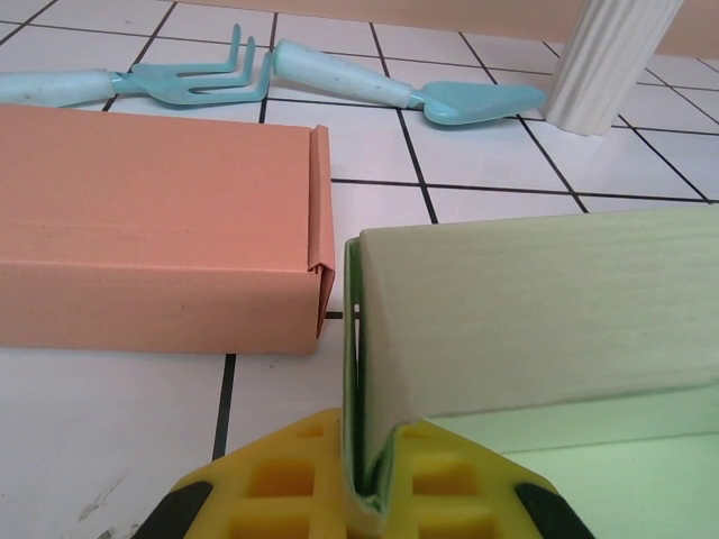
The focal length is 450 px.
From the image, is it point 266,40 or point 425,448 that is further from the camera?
point 266,40

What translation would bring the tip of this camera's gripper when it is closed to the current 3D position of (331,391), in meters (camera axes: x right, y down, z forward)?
(-0.011, 0.010, 0.072)

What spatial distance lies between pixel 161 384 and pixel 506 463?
131mm

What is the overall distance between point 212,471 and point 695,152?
1.393ft

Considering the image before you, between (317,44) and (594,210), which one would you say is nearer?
(594,210)

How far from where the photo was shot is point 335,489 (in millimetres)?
62

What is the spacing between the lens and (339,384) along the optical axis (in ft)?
0.552

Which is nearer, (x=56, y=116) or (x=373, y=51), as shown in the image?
(x=56, y=116)

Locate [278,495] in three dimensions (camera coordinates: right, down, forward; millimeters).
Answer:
(-13, 37, 73)

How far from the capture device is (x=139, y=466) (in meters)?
0.139

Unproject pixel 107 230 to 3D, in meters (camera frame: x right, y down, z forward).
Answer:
(-0.085, -0.014, 0.150)

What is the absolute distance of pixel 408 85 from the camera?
329mm

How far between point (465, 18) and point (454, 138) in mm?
278

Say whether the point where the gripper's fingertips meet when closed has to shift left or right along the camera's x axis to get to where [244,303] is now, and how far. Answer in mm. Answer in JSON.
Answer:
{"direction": "left", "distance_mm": 41}

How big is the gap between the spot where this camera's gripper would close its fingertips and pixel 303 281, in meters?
0.067

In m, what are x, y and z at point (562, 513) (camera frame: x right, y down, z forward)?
(0.026, 0.031, 0.056)

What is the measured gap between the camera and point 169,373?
0.162 meters

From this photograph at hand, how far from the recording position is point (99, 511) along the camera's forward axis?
129 mm

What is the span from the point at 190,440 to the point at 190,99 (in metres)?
0.236

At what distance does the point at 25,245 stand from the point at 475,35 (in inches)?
19.41

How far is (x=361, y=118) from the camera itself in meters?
0.319

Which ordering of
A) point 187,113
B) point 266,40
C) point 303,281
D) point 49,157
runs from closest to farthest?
point 303,281, point 49,157, point 187,113, point 266,40

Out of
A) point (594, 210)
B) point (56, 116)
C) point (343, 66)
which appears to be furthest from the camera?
point (343, 66)

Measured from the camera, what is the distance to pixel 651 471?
5.32 inches

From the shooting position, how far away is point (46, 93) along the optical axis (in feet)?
0.865

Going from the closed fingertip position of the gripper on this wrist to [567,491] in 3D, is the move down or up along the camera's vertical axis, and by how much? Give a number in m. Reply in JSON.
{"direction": "down", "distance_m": 0.034}

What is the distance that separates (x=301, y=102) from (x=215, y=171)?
0.166 metres
